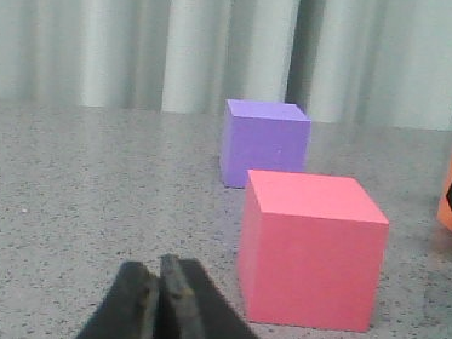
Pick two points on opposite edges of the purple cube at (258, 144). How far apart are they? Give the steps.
True span ≈ 6.5 cm
Edges: (223, 142), (306, 148)
Span in the image = sqrt((306 - 223)^2 + (148 - 142)^2) = 83 px
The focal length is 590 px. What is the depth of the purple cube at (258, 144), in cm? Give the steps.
Depth = focal length * true span / span in the image = 590 * 6.5 / 83 = 46.2 cm
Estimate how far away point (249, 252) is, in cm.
31.0
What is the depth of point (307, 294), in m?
0.291
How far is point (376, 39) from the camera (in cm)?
72.1
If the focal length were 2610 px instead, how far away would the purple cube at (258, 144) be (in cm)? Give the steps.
Depth = focal length * true span / span in the image = 2610 * 6.5 / 83 = 204.4 cm
